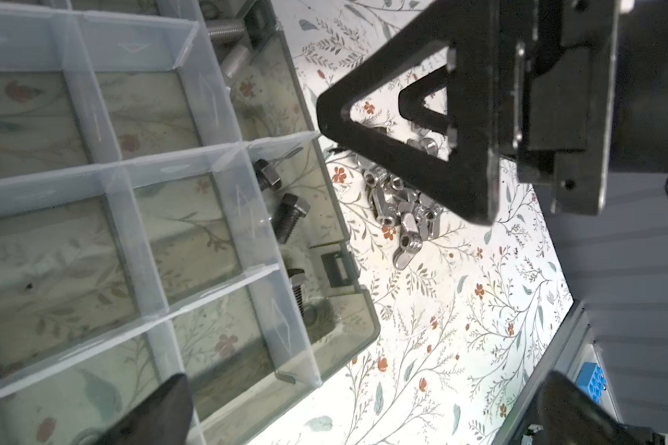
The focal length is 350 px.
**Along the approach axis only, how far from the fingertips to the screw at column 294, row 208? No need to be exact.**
approx. 17 cm

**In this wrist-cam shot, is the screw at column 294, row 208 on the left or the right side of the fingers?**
left

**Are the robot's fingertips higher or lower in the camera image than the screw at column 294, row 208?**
lower

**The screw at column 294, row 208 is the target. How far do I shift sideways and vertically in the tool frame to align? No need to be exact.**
5 cm to the left; 4 cm down

